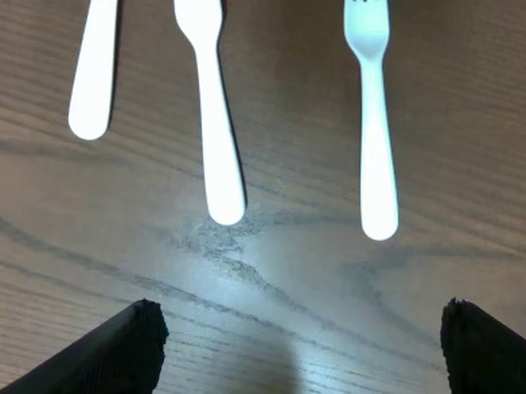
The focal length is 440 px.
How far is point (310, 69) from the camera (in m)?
0.252
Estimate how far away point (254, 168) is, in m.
0.260
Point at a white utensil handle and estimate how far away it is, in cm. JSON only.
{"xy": [378, 167], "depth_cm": 25.9}
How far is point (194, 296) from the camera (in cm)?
27.1
